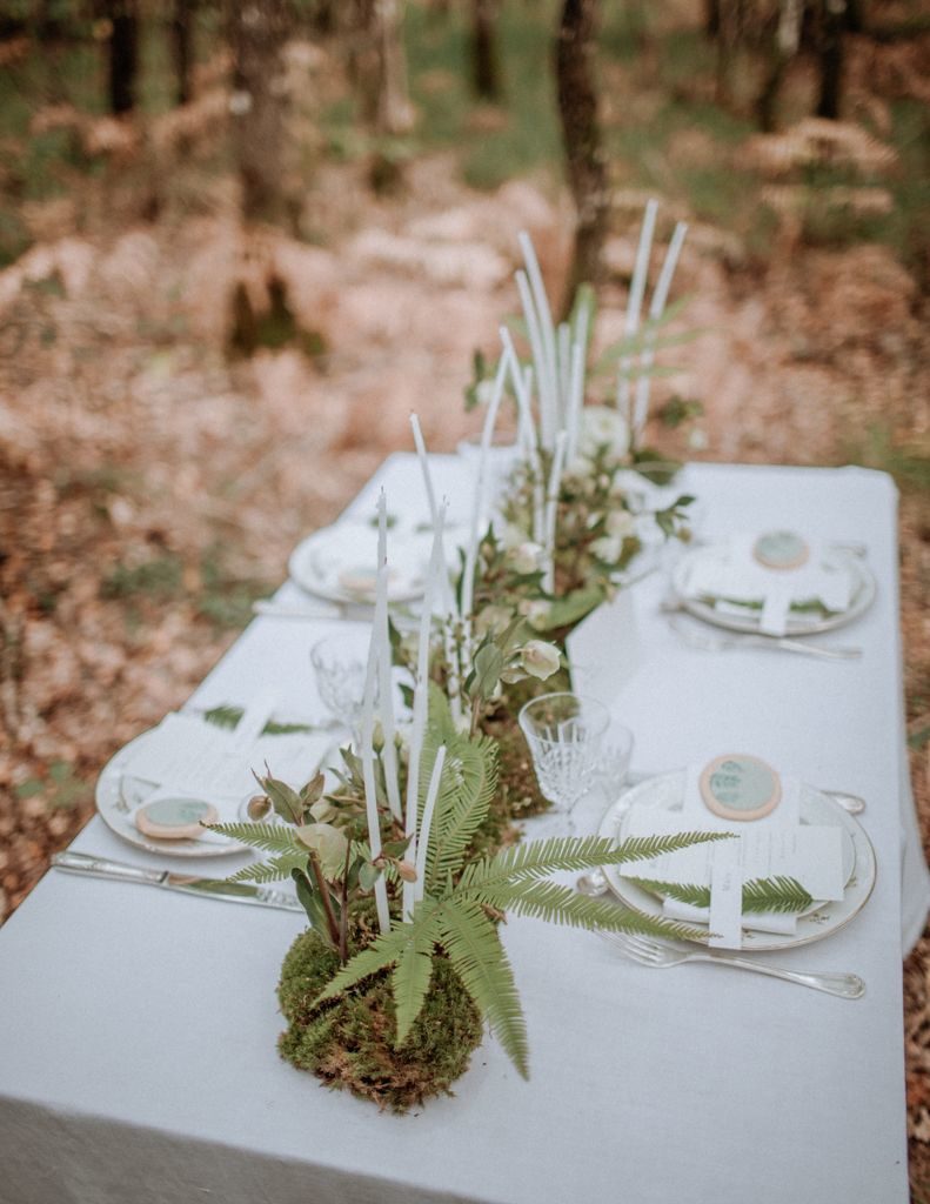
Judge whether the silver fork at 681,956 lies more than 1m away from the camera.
yes
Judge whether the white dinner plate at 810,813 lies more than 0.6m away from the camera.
yes
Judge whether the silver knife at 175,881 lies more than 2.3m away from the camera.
no
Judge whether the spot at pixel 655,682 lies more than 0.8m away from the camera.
yes
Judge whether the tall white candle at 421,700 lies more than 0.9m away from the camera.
yes
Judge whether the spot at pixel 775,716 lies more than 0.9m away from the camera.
yes
